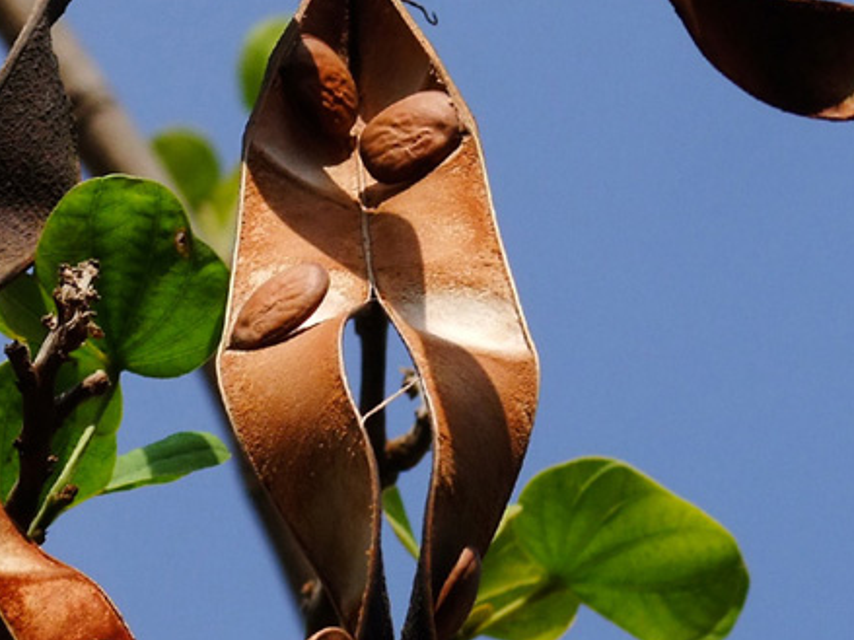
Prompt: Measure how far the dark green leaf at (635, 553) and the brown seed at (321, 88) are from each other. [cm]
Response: ~9.5 centimetres

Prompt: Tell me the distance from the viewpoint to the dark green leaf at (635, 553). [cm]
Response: Roughly 36.6 centimetres from the viewpoint.

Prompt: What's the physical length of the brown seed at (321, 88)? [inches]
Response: Best guess, 0.5 inches.

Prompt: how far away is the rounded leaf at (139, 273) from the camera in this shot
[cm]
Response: It's roughly 32.5 centimetres from the lens.

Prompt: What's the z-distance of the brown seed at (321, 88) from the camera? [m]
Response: The camera is 0.295 metres from the brown seed at (321, 88).

